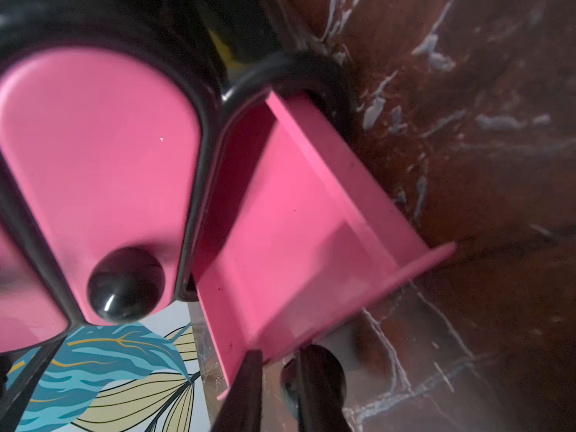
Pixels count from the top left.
What's the camera's distance to the surface at (255,425)? 6.7 centimetres
How far would I have to move to get from the surface at (251,373) to the black knob at (329,380) in a straight line? 2.4 centimetres
Camera-to-black knob at (329,380) range? 7.7 centimetres
